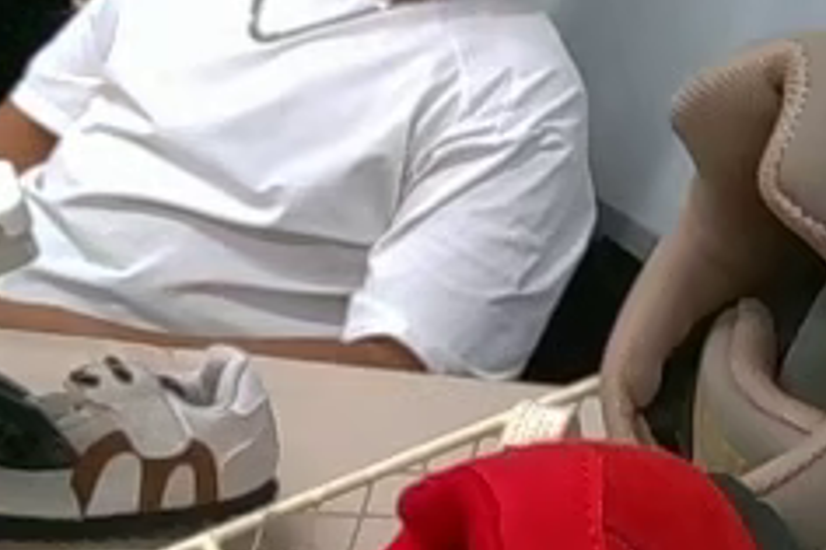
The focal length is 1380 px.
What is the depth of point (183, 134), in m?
1.057
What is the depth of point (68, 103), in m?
1.159
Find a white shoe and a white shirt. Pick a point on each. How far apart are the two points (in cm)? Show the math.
White shoe: pixel (176, 439), depth: about 54.6 cm
White shirt: pixel (362, 176), depth: about 100.0 cm
Difference in the image plane: about 20.4 cm
Depth difference = 100.0 - 54.6 = 45.4 cm
Total distance = sqrt(difference in the image plane^2 + depth difference^2) = sqrt(20.4^2 + 45.4^2) = 49.8 cm
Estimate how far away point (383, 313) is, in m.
0.950
